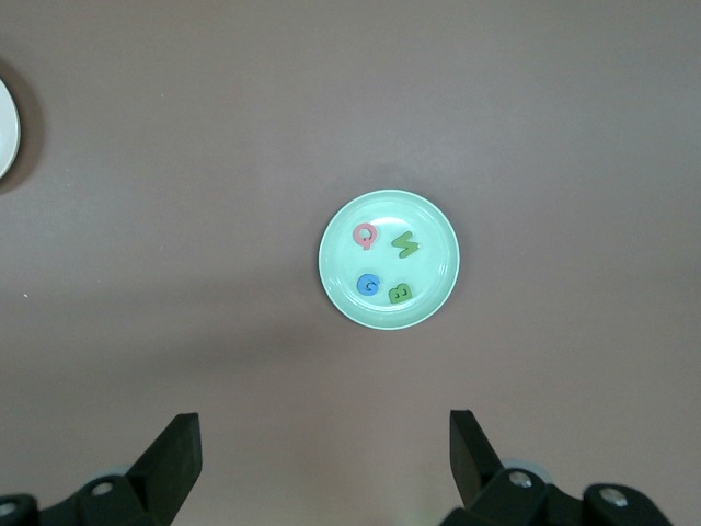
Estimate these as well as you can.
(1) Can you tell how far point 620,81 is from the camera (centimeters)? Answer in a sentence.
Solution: The depth of point 620,81 is 58.7 centimeters.
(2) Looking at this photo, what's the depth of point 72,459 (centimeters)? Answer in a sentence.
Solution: Point 72,459 lies at roughly 64.8 centimeters from the camera.
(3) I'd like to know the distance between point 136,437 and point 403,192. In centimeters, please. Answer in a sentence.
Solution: Point 136,437 and point 403,192 are 54.6 centimeters apart.
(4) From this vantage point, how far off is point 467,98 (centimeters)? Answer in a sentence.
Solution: Looking through the camera, point 467,98 is about 58.6 centimeters away.
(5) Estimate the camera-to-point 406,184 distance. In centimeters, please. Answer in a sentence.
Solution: The distance from the camera to point 406,184 is 60.2 centimeters.
